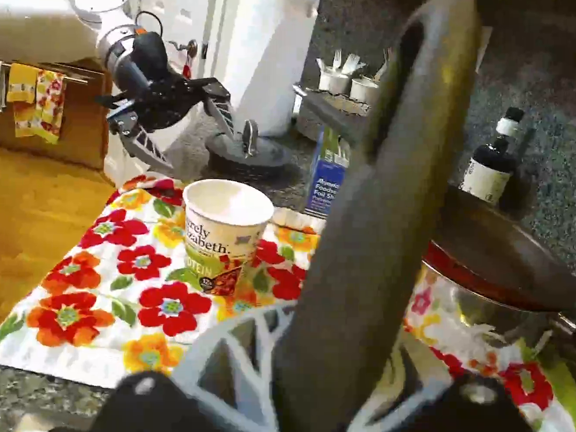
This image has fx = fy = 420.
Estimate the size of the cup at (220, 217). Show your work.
Real size ≈ 10.4 cm
Opposite edges: (193, 270), (238, 182)
Apparent size = √((238 − 193)² + (270 − 182)²) = 99 px
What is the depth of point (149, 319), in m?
0.371
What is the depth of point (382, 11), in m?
1.373
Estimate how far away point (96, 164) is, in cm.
236.5
